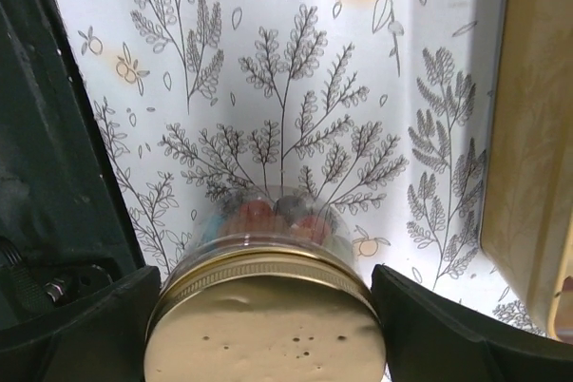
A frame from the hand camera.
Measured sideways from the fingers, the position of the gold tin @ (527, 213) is 0.090 m right.
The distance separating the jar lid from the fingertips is 0.041 m.
